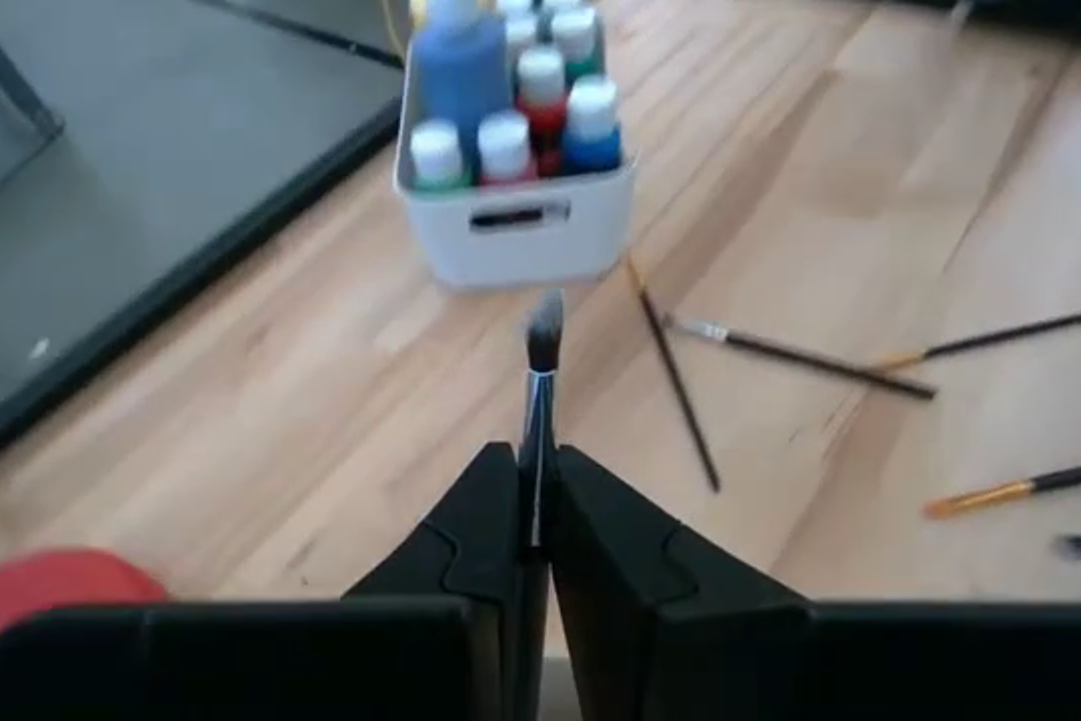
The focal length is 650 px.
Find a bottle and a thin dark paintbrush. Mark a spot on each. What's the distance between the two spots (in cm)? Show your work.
Bottle: at (501, 133), depth: about 34.4 cm
Thin dark paintbrush: at (711, 331), depth: about 37.2 cm
Difference in the image plane: about 16.0 cm
Depth difference = 37.2 - 34.4 = 2.8 cm
Distance = sqrt(difference in the image plane^2 + depth difference^2) = sqrt(16.0^2 + 2.8^2) = 16.2 cm
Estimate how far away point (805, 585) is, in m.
0.285
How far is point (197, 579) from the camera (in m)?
0.328
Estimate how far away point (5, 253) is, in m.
1.938
